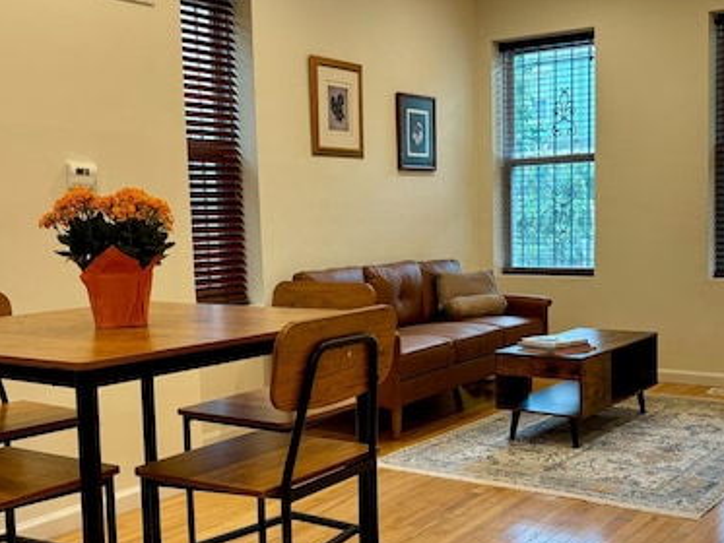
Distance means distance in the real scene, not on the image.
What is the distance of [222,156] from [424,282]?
154 centimetres

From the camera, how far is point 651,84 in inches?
226

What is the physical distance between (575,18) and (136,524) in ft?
14.3

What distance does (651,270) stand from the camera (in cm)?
583

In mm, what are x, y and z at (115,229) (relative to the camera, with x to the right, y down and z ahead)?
(-565, -95, 2133)

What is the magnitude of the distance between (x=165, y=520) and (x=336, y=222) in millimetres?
2272

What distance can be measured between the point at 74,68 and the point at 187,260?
868 mm

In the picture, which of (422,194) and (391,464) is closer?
(391,464)

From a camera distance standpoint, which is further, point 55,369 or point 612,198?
point 612,198

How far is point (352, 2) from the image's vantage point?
5.35m

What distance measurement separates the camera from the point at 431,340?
472cm

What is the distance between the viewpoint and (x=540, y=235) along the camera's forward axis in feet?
21.0

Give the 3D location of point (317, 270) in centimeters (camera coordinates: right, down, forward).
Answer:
(-24, 0, 508)

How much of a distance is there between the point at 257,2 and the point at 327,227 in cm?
126

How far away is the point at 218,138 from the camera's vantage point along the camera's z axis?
4.68m

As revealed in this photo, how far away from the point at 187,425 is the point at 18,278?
92 centimetres

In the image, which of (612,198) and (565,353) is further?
(612,198)

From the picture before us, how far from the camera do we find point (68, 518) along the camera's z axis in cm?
331

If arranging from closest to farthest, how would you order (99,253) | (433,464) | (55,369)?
(55,369) < (99,253) < (433,464)

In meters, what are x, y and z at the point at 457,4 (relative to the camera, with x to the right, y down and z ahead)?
(0.66, -1.83, 6.26)

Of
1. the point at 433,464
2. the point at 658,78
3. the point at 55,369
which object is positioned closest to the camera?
the point at 55,369

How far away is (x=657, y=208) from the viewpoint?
18.9ft

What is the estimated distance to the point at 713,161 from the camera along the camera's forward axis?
563cm
